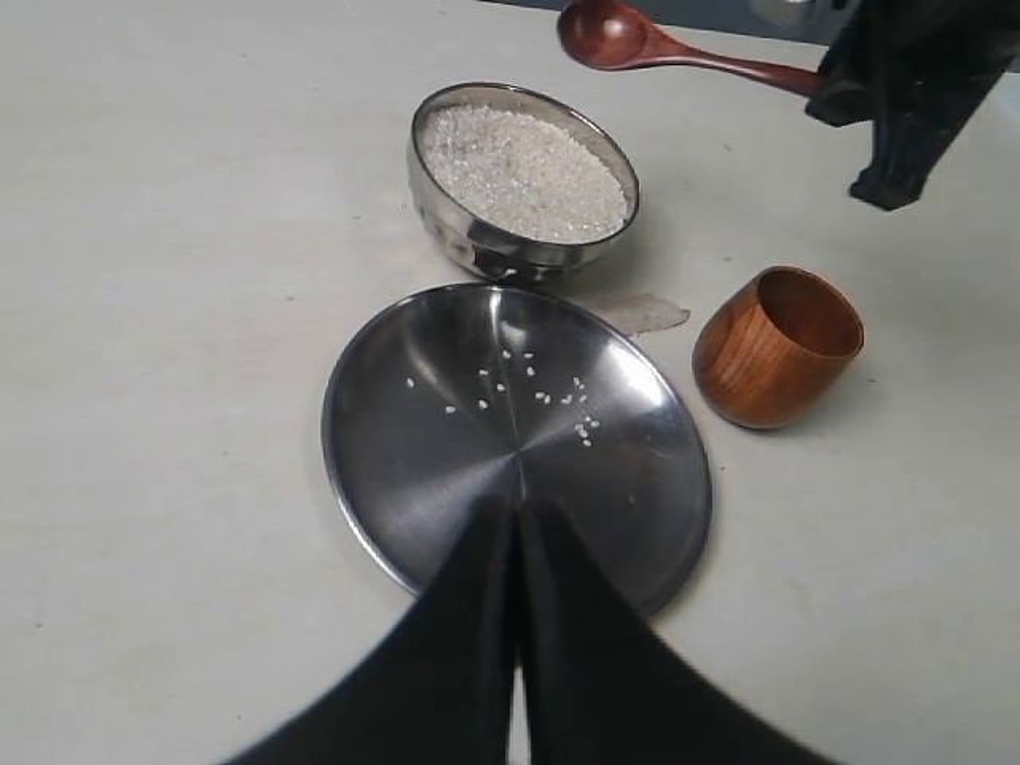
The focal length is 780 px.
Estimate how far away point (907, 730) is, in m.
0.384
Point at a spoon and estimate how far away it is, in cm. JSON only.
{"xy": [608, 35], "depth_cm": 38.7}
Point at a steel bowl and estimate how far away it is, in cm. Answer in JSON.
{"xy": [501, 255], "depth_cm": 42.2}
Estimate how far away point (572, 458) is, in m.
0.413
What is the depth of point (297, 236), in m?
0.447
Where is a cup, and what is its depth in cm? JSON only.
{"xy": [781, 341], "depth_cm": 42.1}
